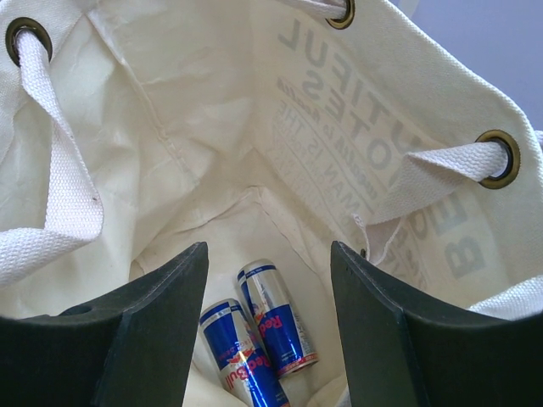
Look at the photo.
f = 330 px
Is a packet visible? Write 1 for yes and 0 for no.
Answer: 0
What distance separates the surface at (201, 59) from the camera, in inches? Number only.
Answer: 11.9
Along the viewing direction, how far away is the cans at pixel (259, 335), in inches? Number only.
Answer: 15.5
